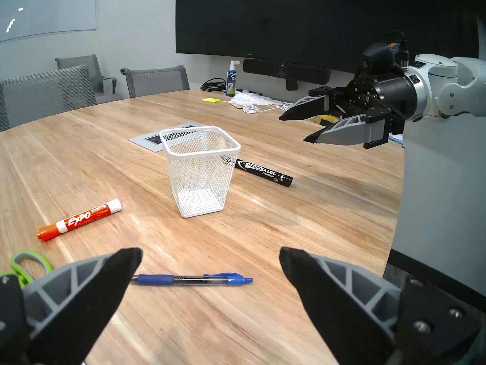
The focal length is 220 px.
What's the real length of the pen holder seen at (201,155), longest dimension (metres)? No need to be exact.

That's around 0.14 metres.

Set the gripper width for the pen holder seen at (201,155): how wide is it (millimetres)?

I'd put it at 89 millimetres.

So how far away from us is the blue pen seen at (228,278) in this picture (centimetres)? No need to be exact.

It's 23 centimetres away.

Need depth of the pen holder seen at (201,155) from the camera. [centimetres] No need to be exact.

26 centimetres or so.

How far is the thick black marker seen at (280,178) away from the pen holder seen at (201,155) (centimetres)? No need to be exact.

The distance is about 21 centimetres.

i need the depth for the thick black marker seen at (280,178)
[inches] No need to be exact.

Estimated at 16 inches.

